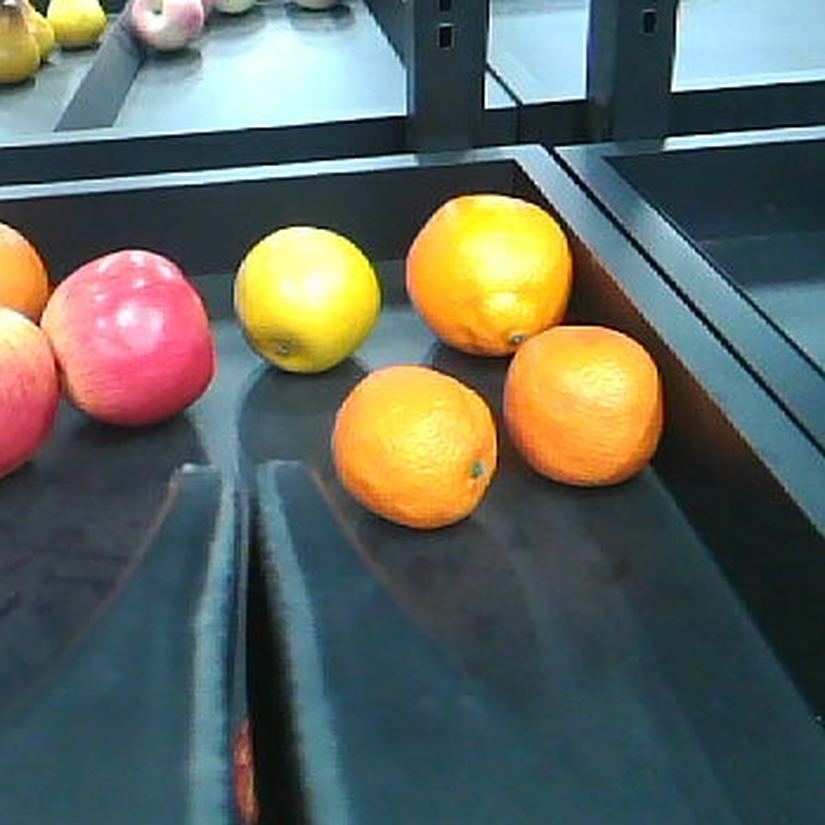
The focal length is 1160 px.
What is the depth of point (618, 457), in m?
0.546
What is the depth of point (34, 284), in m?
0.709
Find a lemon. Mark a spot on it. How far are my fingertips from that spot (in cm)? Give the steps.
Where the fingertips would meet: at (243, 558), depth: about 12.0 cm
Lemon: at (306, 287), depth: about 65.6 cm
Ahead = object depth - fingertip depth = 65.6 - 12.0 = 53.6 cm
Right of the fingertips: about 3.6 cm
Down from the fingertips: about -1.9 cm
Distance = sqrt(ahead^2 + right^2 + down^2) = sqrt(53.6^2 + 3.6^2 + (-1.9)^2) = 53.8 cm
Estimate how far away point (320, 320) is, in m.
0.656
